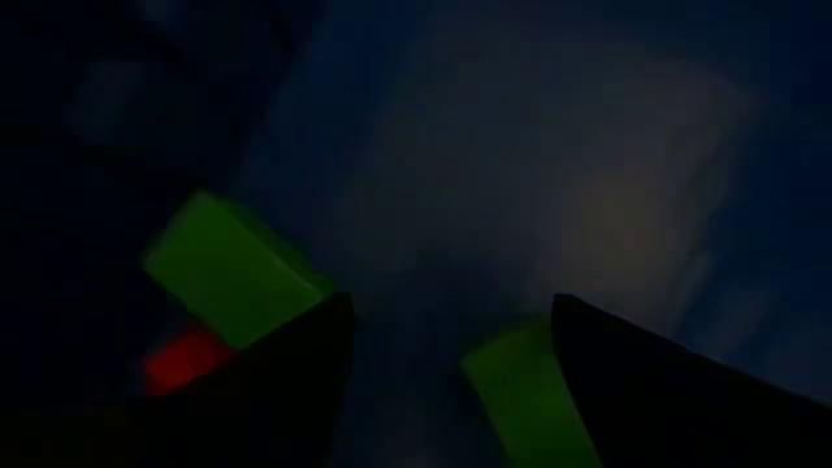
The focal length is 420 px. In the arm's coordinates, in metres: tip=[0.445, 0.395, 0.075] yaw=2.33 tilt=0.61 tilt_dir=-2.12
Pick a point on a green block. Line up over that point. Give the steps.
Green block: pixel (243, 281)
Going straight down, the gripper lands at: (467, 317)
Offset right in the picture: about -0.060 m
Offset up in the picture: about 0.009 m
Picture right, in the arm's axes = (cos(yaw), sin(yaw)) = (cos(2.33), sin(2.33)) = (-0.688, 0.725)
Picture up, in the arm's axes = (-sin(yaw), cos(yaw)) = (-0.725, -0.688)
Move = offset right * picture right + offset up * picture up = -0.060 * (-0.688, 0.725) + 0.009 * (-0.725, -0.688) = (0.035, -0.050) m
New position = tip + move = (0.445, 0.395) + (0.035, -0.050) = (0.480, 0.345) m
Distance to move = sqrt(0.035^2 + (-0.050)^2) = 0.061 m
Lined up already (within 0.02 m)? 0.061 >= 0.02, so no
